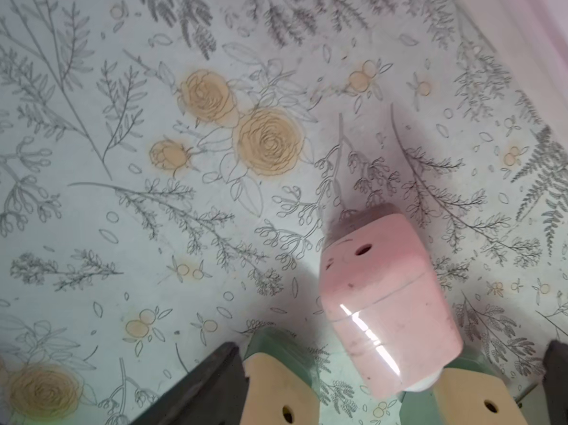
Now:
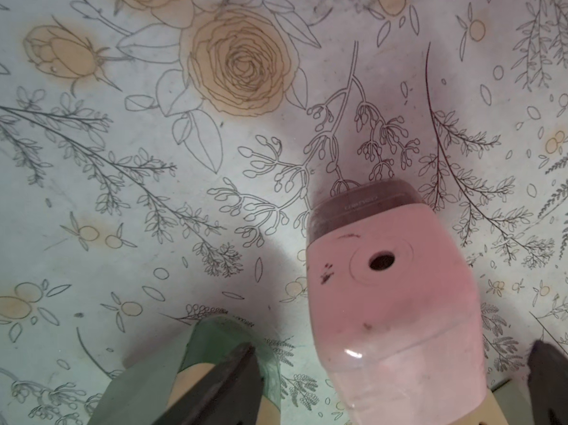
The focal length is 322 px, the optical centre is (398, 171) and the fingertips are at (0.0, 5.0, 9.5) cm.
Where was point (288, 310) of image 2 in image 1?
[320, 320]
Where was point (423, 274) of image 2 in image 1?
[387, 250]
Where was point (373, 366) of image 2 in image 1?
[358, 315]
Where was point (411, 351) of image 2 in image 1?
[383, 302]
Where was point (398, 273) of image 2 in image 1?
[372, 253]
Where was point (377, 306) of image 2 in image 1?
[357, 273]
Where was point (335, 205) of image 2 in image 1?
[343, 229]
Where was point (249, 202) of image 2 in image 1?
[283, 235]
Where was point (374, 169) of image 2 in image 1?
[368, 198]
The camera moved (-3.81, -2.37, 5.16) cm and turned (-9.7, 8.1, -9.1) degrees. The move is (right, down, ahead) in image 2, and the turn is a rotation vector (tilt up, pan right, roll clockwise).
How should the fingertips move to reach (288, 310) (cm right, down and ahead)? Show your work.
Match in image 1: (320, 320)
Lens distortion: small
With the camera's turn undone = (320, 320) rotated by (9.7, -8.1, 9.1) degrees = (257, 246)
Disparity in y = 246 - 310 = -64 px
Pixels from centre = 246 - 171 = 75 px
Depth = (focal length * move down - pixels from centre * move ahead) / disparity = (322 * (-2.37) - 75 * 5.16) / (-64) = (-763.14 - 387) / (-64) = -1150.14 / (-64) = 18.0 cm
Right of the camera: about -6.2 cm
Down from the camera: about 7.2 cm
From the fingertips = (right, down, depth) - fingertips = (-6.2, 7.2, 18.0) - (0.0, 5.0, 9.5) = (-6.2, 2.2, 8.5) cm
Is that point where the fingertips would close? no
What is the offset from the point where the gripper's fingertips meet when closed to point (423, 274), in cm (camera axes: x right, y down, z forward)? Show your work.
Match in image 1: (387, 250)
Lens distortion: small
With the camera's turn undone = (387, 250) rotated by (9.7, -8.1, 9.1) degrees = (334, 189)
Disparity in x = 334 - 423 = -89 px
Pixels from centre = 334 - 398 = -64 px
Depth = (focal length * move right - pixels from centre * move ahead) / disparity = (322 * (-3.81) - (-64) * 5.16) / (-89) = (-1226.82 - (-330.24)) / (-89) = -896.58 / (-89) = 10.1 cm
Right of the camera: about 0.8 cm
Down from the camera: about 3.0 cm
From the fingertips = (right, down, depth) - fingertips = (0.8, 3.0, 10.1) - (0.0, 5.0, 9.5) = (0.8, -2.0, 0.6) cm
Is that point where the fingertips would close? maybe
